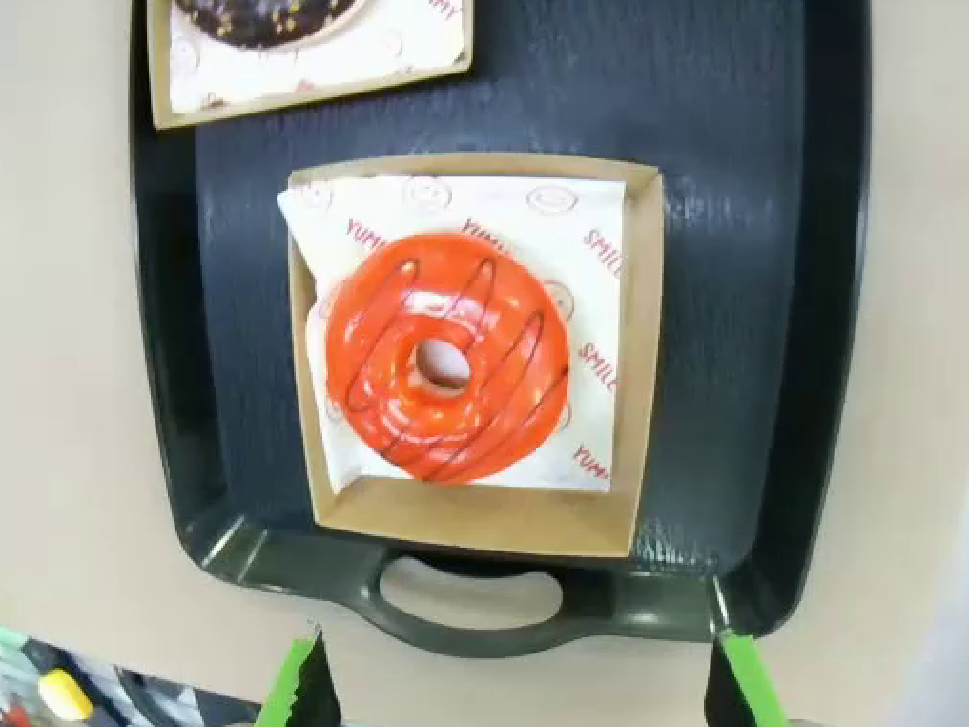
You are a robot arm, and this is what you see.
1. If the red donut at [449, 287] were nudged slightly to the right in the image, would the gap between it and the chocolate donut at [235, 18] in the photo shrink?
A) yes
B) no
B) no
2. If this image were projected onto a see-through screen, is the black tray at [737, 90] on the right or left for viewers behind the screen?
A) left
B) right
A) left
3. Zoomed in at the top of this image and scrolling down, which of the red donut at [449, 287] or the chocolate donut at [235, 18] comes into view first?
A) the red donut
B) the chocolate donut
B) the chocolate donut
